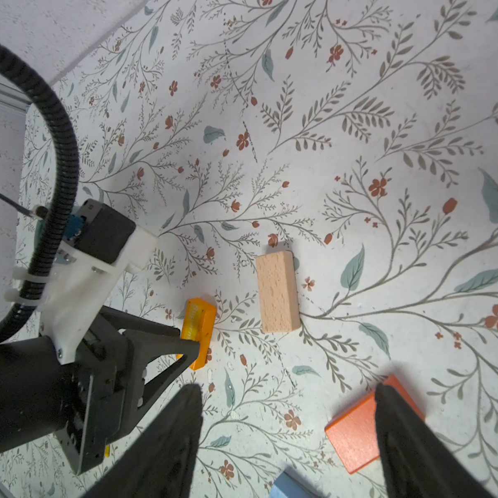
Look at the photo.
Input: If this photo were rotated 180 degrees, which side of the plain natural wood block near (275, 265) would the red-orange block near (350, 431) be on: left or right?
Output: left
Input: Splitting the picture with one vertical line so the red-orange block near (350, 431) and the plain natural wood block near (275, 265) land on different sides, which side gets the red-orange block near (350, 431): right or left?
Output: right
